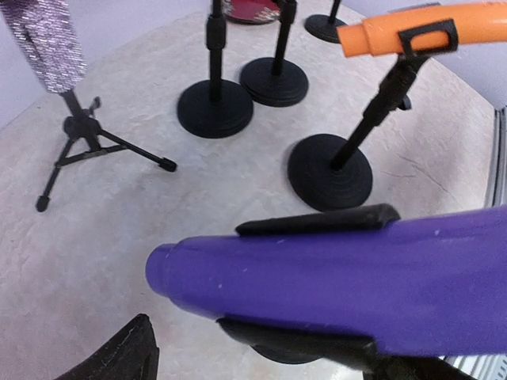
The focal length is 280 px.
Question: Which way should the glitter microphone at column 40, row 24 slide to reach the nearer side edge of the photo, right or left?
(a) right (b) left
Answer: b

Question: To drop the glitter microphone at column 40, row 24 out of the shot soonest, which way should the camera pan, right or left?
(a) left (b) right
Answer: b

